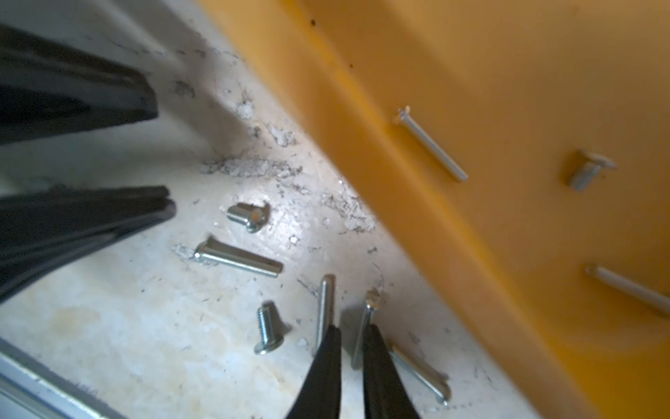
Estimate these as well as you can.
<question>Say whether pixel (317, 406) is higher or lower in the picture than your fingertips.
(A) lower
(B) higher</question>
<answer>A</answer>
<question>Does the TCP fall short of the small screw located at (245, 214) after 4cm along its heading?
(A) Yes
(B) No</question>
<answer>B</answer>
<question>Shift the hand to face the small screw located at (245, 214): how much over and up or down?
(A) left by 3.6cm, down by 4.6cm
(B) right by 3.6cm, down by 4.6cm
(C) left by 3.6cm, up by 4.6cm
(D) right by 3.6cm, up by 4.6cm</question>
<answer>C</answer>
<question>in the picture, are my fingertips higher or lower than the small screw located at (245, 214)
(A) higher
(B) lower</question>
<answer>B</answer>
